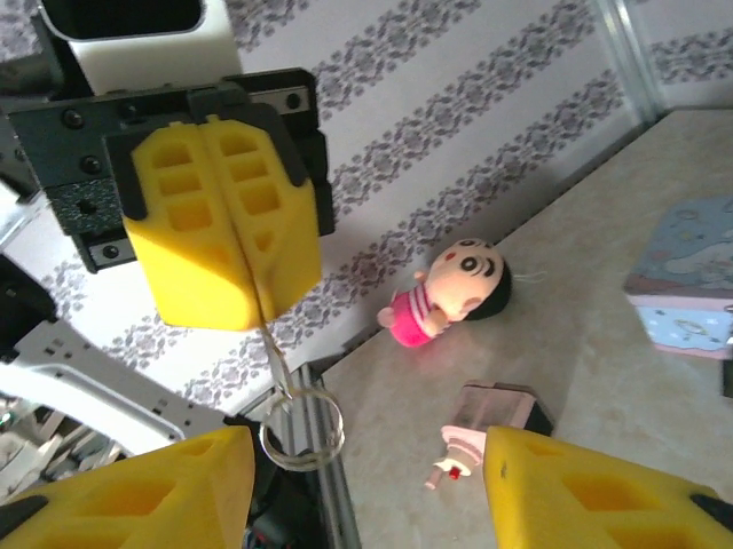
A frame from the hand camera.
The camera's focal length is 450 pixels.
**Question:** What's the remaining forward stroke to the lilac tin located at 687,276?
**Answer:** 10.0 inches ahead.

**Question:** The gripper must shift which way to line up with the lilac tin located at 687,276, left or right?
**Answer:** Right, as far as I can tell.

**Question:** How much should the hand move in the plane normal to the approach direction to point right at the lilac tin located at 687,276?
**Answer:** It's 10.2 inches to the right and 3.2 inches down.

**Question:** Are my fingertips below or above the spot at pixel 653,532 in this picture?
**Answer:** The fingertips appear above the spot at pixel 653,532 in the picture.

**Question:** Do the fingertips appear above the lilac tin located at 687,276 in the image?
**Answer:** No.

